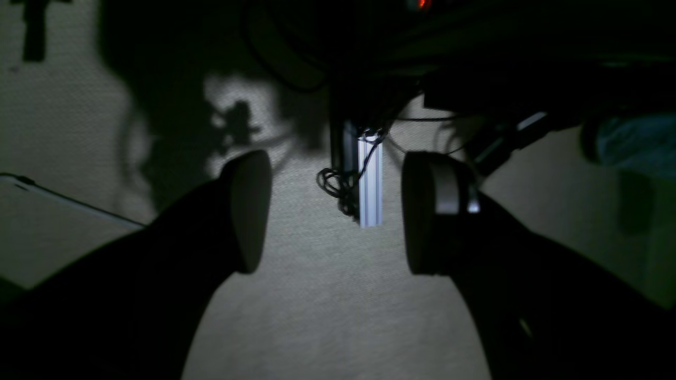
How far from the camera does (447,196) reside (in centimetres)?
7.0

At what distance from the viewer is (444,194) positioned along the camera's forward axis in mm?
70

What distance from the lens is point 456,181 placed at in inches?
2.82
